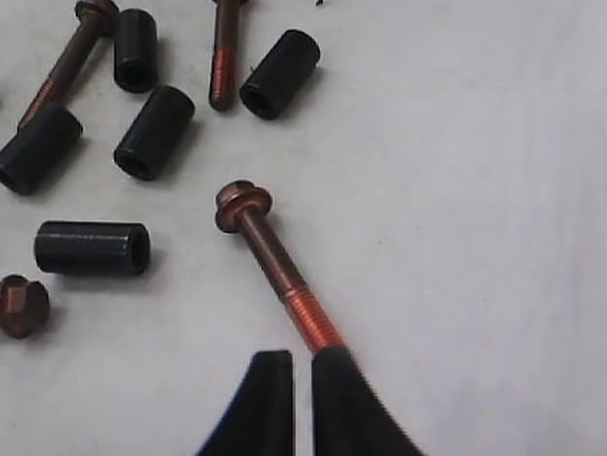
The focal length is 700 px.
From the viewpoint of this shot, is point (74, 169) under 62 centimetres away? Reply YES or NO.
YES
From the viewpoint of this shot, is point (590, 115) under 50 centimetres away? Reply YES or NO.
YES
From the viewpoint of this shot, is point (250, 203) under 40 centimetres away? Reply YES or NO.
YES
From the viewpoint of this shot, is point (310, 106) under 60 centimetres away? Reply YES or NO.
YES
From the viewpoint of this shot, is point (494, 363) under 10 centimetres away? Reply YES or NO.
NO
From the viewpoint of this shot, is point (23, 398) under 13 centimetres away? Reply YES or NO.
NO
